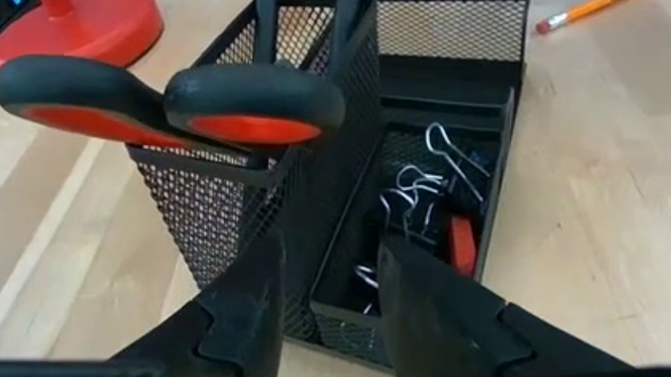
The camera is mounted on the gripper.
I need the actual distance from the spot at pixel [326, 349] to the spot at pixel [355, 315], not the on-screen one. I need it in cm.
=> Close to 3.3 cm.
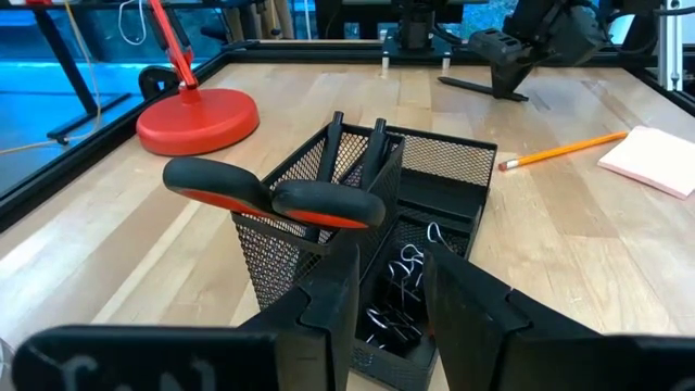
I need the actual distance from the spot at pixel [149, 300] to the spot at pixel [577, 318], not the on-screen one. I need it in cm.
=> Close to 28.3 cm.
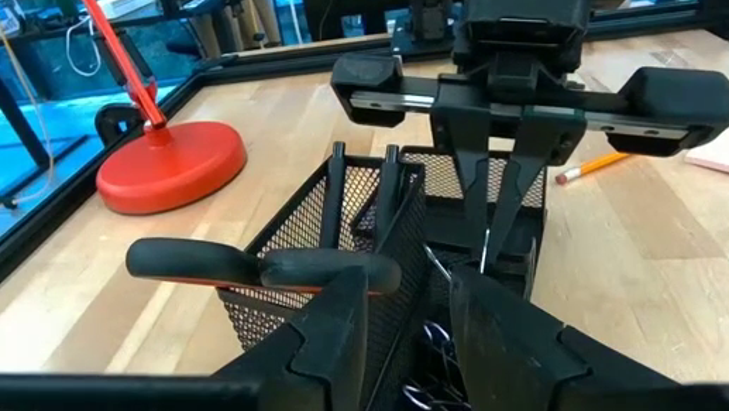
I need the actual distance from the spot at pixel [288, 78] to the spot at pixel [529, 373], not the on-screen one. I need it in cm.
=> Close to 66.4 cm.
